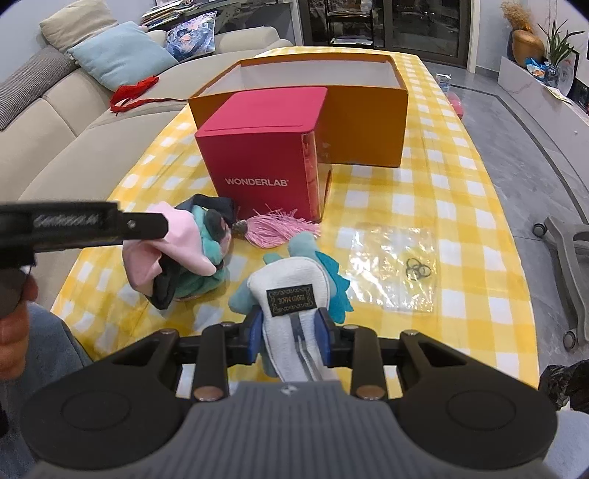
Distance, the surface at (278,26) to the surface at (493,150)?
Approximately 221.0 cm
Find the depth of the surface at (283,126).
Approximately 22.7 cm
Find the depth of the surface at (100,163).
Approximately 52.6 cm
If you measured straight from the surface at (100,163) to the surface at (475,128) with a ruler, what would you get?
Approximately 164.1 cm
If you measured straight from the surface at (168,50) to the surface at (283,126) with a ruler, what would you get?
Approximately 147.1 cm
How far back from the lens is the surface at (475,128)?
Approximately 114.1 cm
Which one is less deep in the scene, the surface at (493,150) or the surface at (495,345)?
The surface at (495,345)
